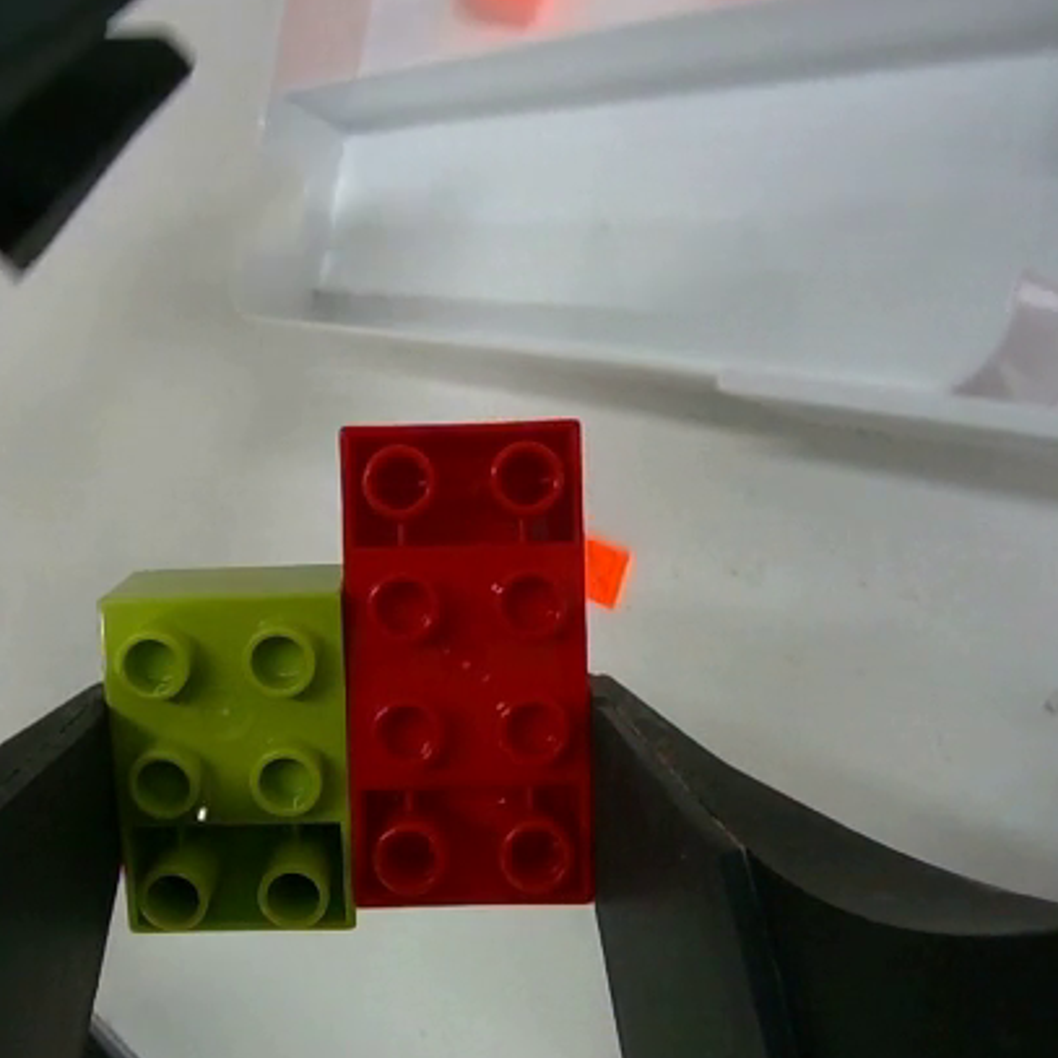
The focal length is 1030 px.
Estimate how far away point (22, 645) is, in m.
0.609
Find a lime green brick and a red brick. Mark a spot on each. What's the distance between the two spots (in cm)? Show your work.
Lime green brick: at (224, 749), depth ~ 13.1 cm
Red brick: at (466, 666), depth ~ 13.0 cm
Difference in the image plane ~ 3.3 cm
Depth difference = 13.1 - 13.0 = 0.1 cm
Total distance = sqrt(difference in the image plane**2 + depth difference**2) = sqrt(3.3**2 + 0.1**2) = 3.3 cm
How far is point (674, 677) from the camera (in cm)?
26.2
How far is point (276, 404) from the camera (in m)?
0.410
